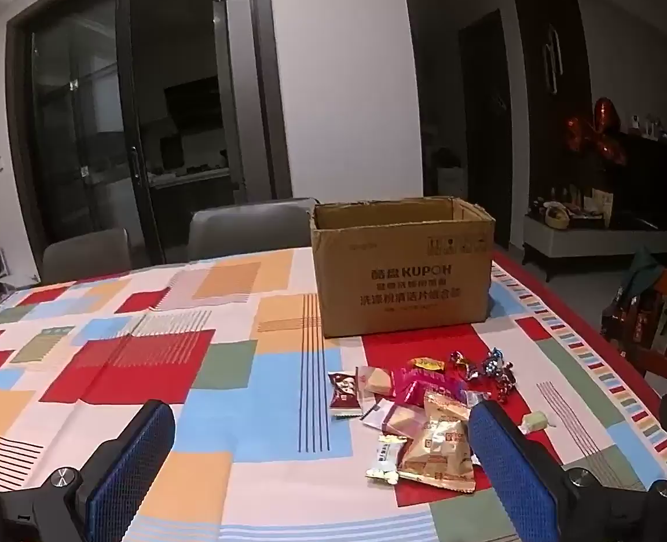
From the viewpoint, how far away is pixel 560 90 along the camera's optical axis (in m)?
2.039

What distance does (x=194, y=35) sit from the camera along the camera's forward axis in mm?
2905

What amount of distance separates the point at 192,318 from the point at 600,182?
3.052m

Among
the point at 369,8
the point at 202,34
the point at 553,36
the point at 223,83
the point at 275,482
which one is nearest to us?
the point at 275,482

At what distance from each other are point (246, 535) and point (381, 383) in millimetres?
208

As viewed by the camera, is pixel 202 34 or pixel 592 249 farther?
pixel 202 34

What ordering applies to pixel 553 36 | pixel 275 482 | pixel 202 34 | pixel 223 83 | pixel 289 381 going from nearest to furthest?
pixel 275 482 → pixel 289 381 → pixel 223 83 → pixel 553 36 → pixel 202 34

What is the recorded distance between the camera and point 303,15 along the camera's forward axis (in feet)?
4.161

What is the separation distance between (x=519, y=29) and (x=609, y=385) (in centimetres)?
273.1

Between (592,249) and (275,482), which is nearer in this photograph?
(275,482)

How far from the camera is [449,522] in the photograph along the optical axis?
21.1cm

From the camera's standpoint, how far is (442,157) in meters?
3.687

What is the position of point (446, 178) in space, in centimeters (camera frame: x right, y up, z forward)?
(118.4, 98.5, 354.4)

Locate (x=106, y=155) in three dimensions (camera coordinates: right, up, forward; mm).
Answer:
(-1171, 631, 1516)

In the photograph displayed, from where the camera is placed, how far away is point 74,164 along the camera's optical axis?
1.505 m

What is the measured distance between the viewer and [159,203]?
344.9 cm

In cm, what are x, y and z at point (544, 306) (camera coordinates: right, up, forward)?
(33.9, -5.0, 49.8)

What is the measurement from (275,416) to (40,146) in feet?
7.010

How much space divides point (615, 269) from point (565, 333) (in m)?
2.780

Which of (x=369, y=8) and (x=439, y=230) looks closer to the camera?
(x=439, y=230)

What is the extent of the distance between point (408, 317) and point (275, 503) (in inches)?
11.68

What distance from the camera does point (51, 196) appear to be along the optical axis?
1548mm

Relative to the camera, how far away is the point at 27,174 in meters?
1.424
